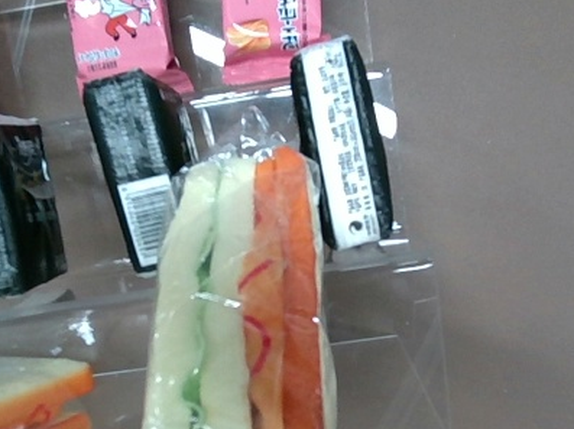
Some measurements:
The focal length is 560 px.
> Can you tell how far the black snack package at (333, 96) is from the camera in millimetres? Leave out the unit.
203
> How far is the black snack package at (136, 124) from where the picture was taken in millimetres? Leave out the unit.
207
